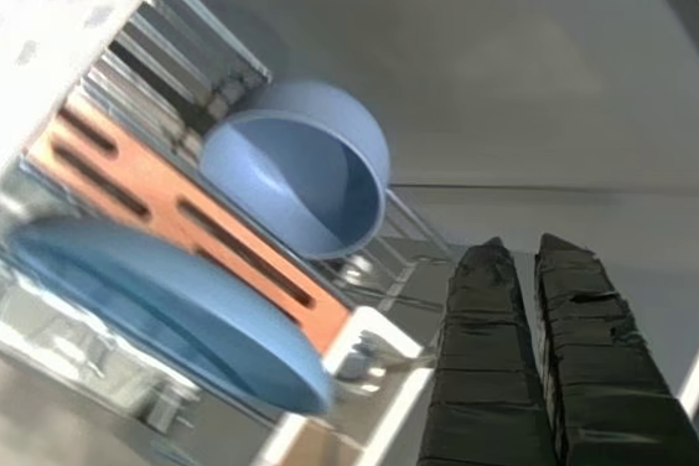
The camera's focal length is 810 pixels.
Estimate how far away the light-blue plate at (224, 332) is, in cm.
38.5
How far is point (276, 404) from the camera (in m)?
0.478
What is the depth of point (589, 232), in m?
0.664
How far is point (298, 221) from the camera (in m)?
0.495
